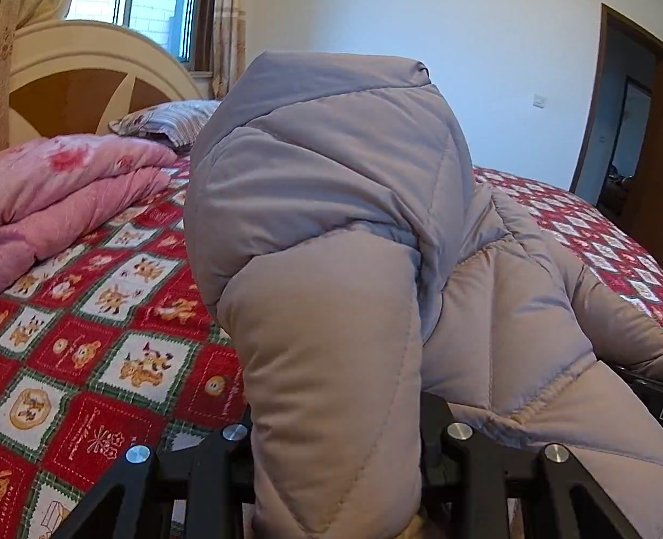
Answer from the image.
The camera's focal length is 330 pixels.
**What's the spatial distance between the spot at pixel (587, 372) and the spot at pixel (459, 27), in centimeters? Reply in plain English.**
The spot at pixel (587, 372) and the spot at pixel (459, 27) sit about 232.8 centimeters from each other.

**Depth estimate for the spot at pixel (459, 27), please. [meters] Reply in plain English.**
The spot at pixel (459, 27) sits 1.615 meters from the camera.

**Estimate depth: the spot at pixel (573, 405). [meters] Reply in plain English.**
In camera coordinates, the spot at pixel (573, 405) has a depth of 0.095 meters.

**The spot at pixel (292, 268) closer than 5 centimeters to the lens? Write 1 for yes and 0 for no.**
0

